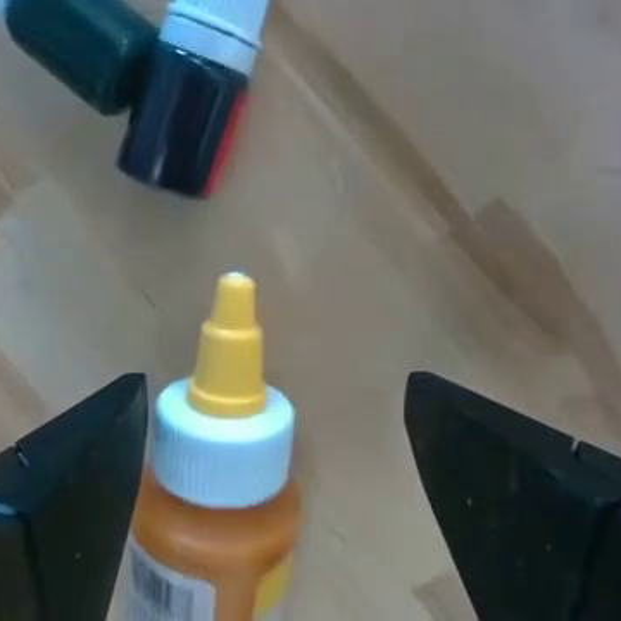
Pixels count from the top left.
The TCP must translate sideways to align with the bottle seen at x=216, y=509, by 0.014 m left.
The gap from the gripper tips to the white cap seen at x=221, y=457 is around 0.018 m.
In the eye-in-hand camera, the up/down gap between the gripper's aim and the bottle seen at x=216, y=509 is 0.014 m down.
